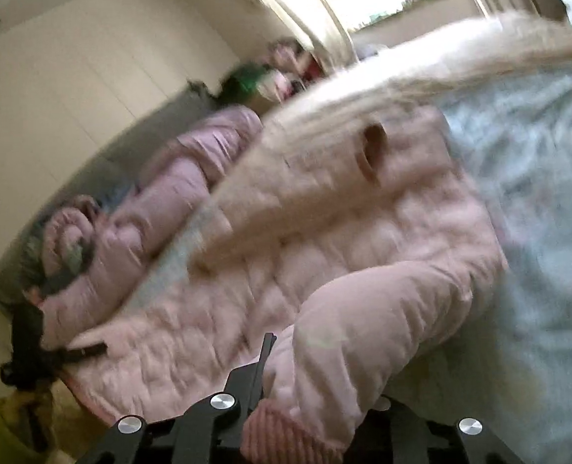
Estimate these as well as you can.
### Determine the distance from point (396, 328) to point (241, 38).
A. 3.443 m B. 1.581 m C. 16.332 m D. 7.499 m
A.

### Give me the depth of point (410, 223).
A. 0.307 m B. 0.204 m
A.

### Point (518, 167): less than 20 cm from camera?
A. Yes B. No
B.

